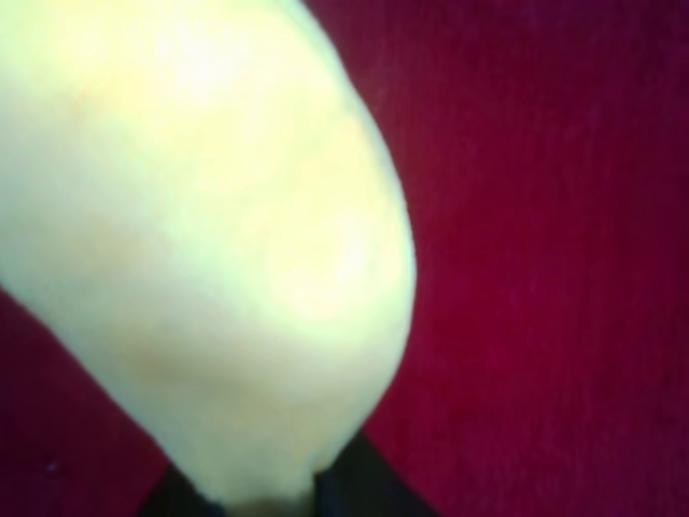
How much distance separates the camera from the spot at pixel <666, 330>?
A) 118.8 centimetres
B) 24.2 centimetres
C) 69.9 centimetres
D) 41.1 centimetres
B
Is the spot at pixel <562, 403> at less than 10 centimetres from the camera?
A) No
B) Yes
A
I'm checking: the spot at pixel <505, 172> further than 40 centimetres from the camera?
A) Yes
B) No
B
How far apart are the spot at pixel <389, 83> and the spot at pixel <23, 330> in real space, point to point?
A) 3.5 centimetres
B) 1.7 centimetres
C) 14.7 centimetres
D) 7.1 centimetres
C
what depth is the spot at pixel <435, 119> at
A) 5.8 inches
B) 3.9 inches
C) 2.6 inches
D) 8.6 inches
D
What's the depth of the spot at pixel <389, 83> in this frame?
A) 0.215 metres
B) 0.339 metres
A
